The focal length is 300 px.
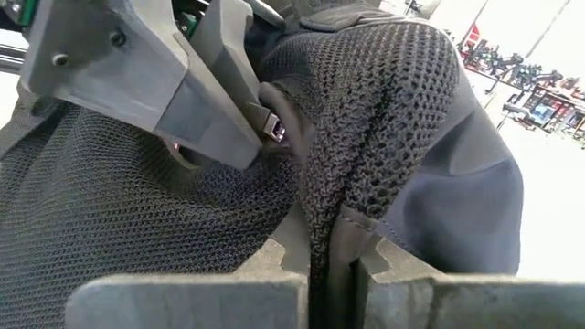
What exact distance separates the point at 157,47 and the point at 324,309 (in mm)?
88

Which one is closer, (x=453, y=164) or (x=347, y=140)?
(x=347, y=140)

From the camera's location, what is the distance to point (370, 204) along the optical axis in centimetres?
7.5

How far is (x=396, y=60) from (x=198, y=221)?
0.10m

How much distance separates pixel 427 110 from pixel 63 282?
16.1cm

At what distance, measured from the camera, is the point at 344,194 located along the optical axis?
0.259 ft

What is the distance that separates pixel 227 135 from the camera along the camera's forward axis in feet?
0.35

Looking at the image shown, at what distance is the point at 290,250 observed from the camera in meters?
0.07

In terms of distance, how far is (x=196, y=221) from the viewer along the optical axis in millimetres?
126

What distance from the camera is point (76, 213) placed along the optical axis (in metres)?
0.14

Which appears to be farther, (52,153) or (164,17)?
(52,153)

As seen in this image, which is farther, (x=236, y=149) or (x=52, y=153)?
(x=52, y=153)

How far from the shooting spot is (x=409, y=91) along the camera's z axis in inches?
3.06

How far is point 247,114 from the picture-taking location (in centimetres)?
12.3

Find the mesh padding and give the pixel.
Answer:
(331,213)

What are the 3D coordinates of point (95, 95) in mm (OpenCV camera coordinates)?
(-65, -23, 97)

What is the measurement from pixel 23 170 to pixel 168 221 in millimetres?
107

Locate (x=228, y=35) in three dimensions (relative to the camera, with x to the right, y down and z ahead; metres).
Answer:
(-0.024, -0.049, 0.112)
